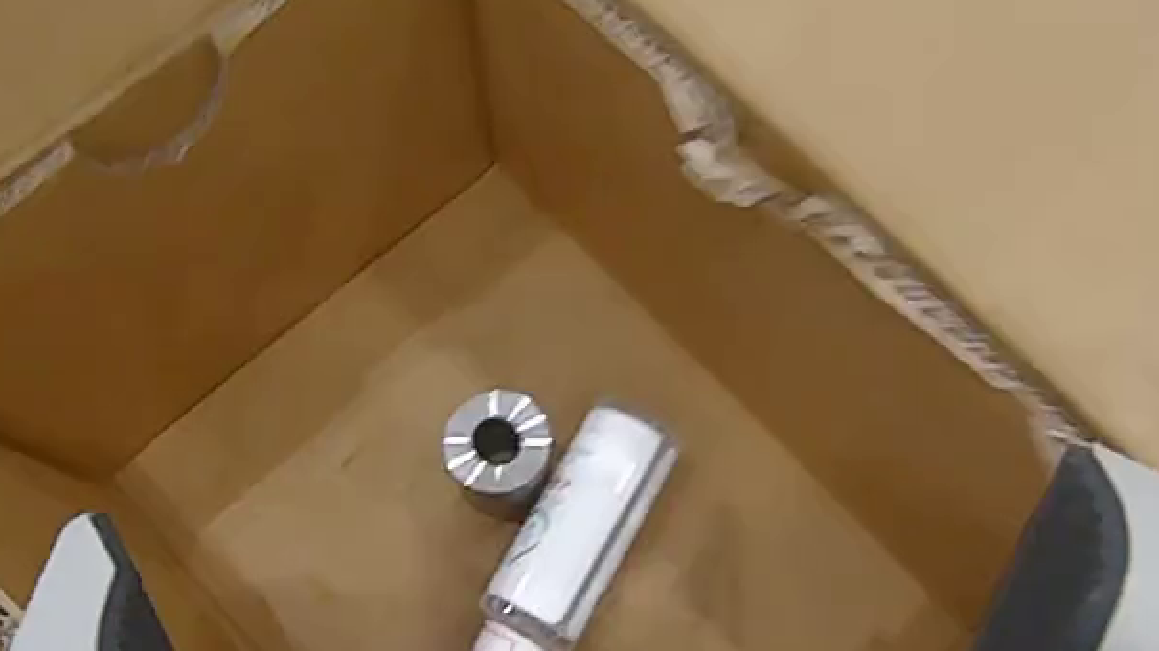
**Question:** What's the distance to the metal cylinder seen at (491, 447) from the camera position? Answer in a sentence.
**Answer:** From the viewpoint of this photo, the metal cylinder seen at (491, 447) is 13.5 inches away.

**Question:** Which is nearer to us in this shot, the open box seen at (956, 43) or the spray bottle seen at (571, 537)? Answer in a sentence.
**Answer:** Between the open box seen at (956, 43) and the spray bottle seen at (571, 537), the one more in the foreground is the open box.

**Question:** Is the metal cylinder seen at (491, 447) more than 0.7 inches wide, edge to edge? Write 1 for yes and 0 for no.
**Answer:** 1

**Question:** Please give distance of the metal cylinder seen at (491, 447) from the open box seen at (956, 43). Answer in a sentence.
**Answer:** The real-world distance between the metal cylinder seen at (491, 447) and the open box seen at (956, 43) is approximately 8.0 inches.

